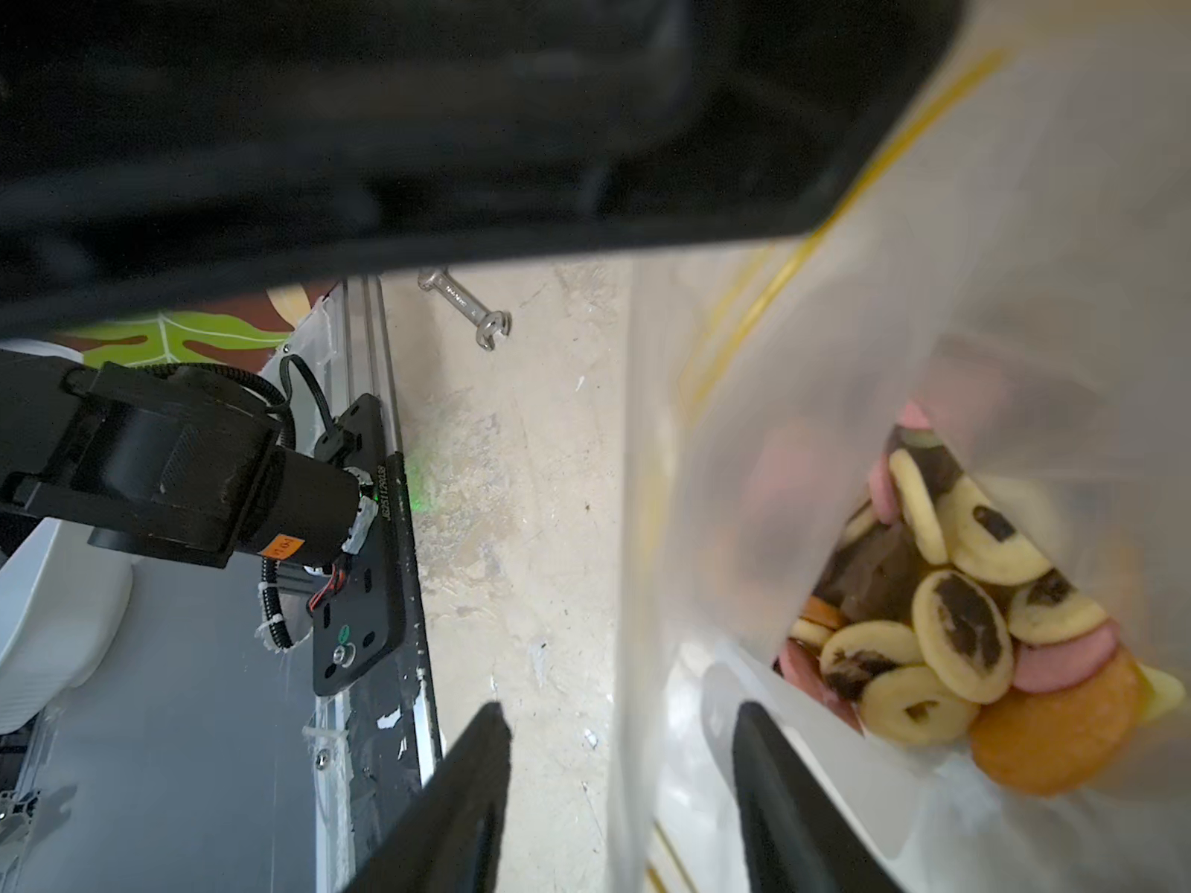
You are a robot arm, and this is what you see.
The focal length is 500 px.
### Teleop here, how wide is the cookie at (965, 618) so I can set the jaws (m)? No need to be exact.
0.02m

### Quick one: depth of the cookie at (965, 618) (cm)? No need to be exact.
13cm

